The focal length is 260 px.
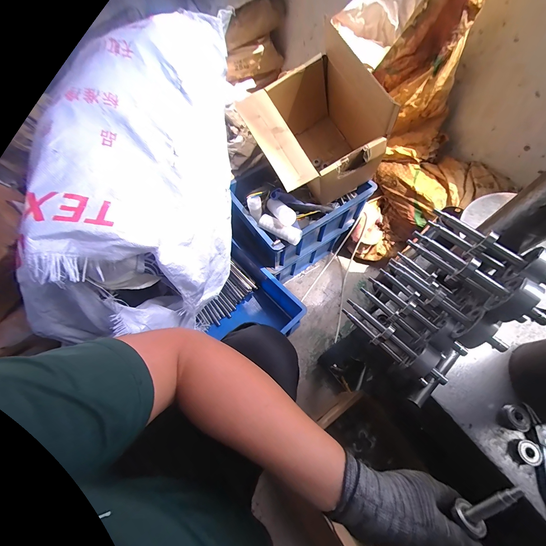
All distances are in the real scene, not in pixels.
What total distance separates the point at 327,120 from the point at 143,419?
988mm

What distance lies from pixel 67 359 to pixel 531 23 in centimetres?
114.7

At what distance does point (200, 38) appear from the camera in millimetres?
712

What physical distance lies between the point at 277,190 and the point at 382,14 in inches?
23.34

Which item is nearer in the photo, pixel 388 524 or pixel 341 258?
pixel 388 524

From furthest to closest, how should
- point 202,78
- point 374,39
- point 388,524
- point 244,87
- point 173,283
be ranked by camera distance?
point 244,87 > point 374,39 > point 202,78 > point 173,283 > point 388,524

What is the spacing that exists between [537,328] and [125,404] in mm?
652

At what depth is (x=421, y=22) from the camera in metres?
0.659

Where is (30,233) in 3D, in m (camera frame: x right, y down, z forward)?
(-0.384, -0.061, 0.403)

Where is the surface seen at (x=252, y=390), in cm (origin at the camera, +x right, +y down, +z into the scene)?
(-2.5, 13.8, 30.5)

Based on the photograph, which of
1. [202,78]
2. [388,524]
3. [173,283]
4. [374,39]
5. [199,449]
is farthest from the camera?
[374,39]

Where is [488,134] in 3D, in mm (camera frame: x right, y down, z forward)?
(672, -432, 838)

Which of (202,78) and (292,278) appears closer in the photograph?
(202,78)

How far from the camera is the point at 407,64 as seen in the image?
74.7cm

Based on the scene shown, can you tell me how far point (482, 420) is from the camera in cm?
41.5

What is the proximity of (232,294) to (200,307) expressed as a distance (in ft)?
0.911

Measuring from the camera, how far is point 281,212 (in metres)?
0.693

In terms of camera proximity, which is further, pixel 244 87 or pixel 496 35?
pixel 244 87

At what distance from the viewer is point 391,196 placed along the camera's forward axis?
92.6 centimetres

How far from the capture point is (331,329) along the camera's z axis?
922 mm

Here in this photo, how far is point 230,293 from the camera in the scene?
932 millimetres

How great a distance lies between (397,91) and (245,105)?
0.461 m

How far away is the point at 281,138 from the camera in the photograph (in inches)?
27.23
